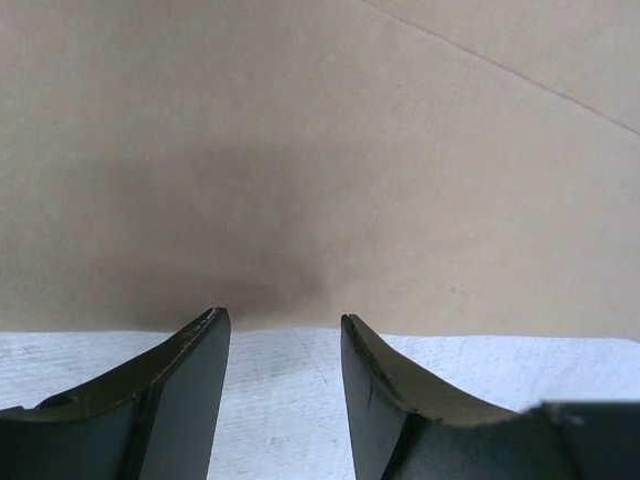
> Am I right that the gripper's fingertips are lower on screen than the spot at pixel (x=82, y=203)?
yes
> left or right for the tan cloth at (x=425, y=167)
right
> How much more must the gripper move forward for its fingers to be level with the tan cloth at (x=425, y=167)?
~6.2 centimeters
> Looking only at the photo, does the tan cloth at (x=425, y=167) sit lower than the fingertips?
no
